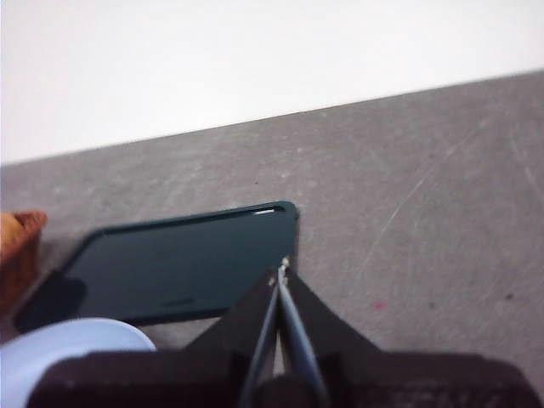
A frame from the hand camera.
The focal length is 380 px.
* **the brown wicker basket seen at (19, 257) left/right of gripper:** Left.
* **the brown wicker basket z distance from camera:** 38.6 cm.
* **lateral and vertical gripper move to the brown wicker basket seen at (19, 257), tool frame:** 26.0 cm to the left and 11.8 cm down.
